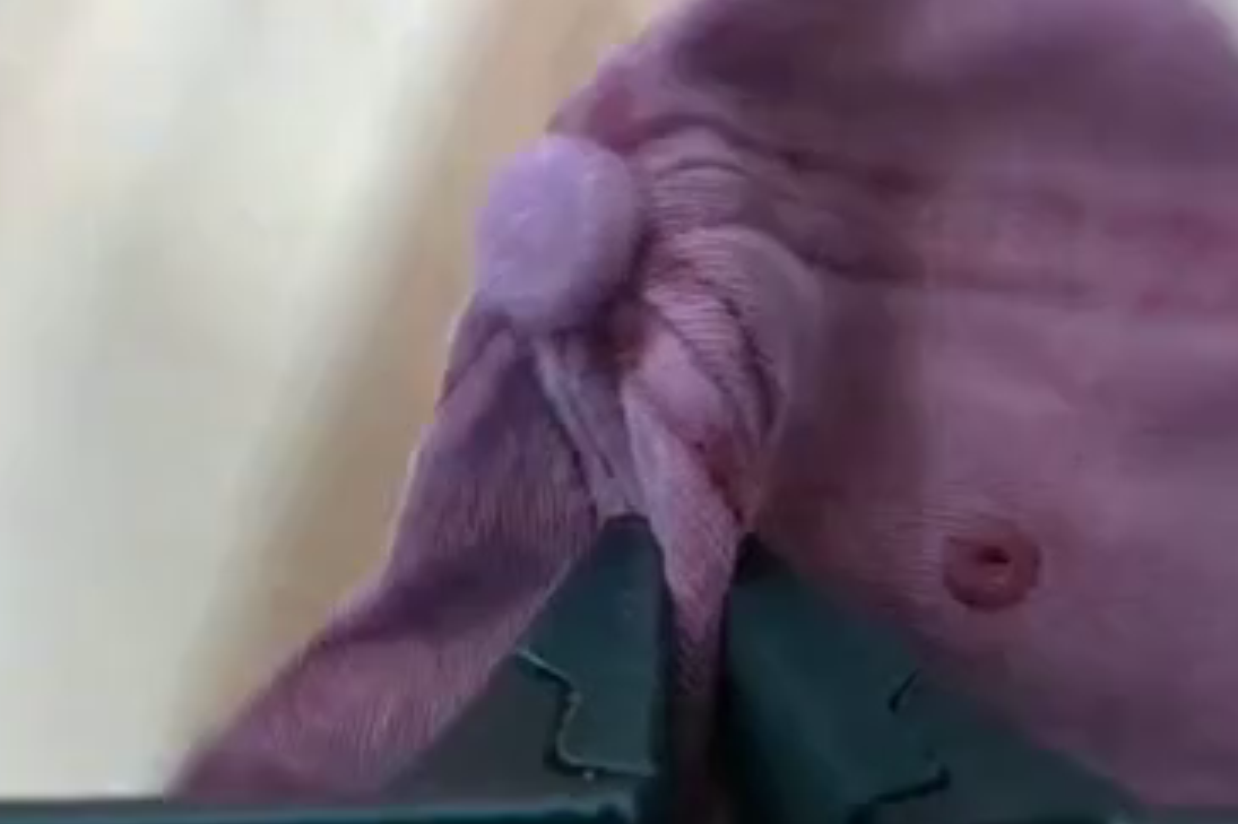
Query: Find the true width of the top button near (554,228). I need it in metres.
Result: roughly 0.018 metres
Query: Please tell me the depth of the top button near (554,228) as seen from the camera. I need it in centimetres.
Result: 11.5 centimetres, roughly.
